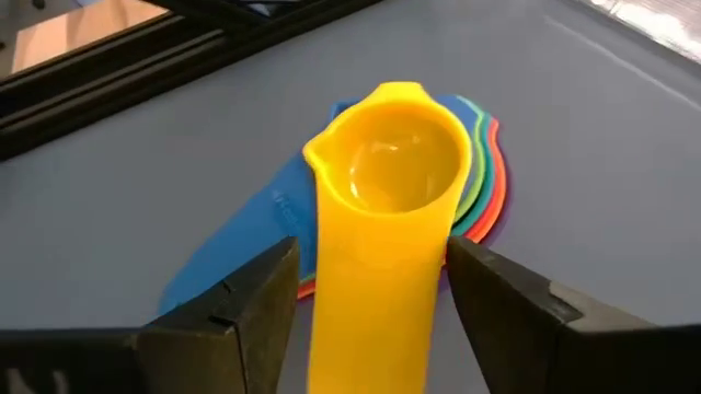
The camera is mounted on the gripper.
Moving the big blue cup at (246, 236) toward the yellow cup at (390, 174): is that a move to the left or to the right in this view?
Right
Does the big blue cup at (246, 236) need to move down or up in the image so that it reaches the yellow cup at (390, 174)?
Up
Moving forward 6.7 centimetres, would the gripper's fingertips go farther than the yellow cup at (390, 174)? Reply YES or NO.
YES
